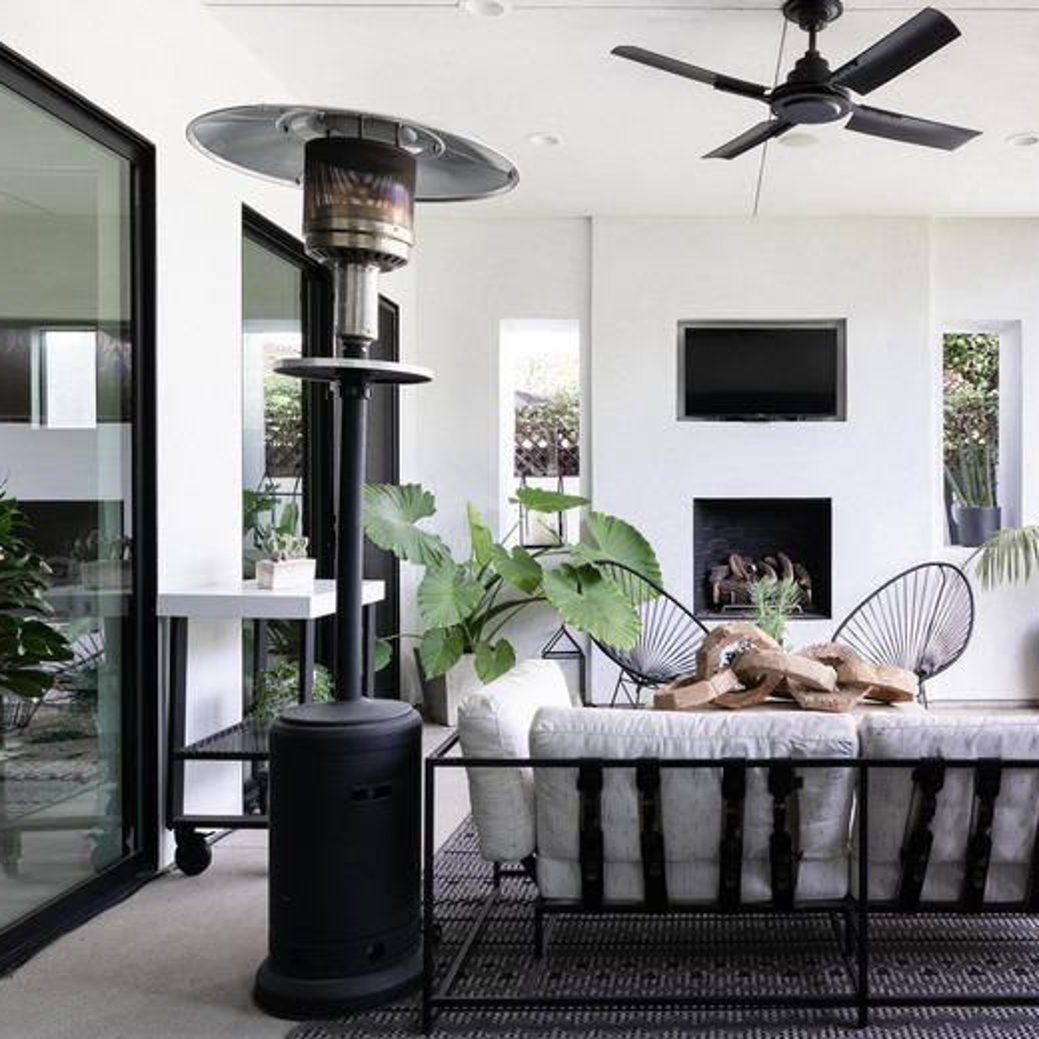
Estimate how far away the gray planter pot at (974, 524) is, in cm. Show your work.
Opposite edges: (956, 526), (1001, 526)
Real size: about 27.2 cm
Size in pixels = 1001 - 956 = 45 px
Focal length: about 1060 px
Distance from the camera = focal length * real size / size in pixels = 1060 * 27.2 / 45 = 640.7 cm
